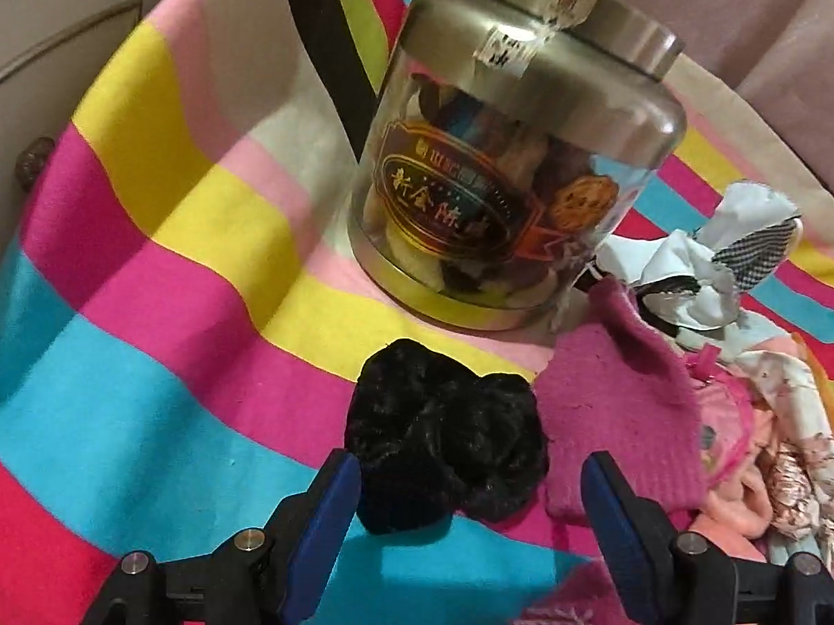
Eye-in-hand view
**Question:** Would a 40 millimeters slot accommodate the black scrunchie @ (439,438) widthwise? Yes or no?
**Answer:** no

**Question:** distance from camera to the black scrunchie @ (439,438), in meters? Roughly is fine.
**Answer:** 0.14 meters

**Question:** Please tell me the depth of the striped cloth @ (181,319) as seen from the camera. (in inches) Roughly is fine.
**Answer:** 5 inches

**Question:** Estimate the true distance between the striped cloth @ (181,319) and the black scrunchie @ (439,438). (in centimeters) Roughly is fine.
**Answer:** 10 centimeters

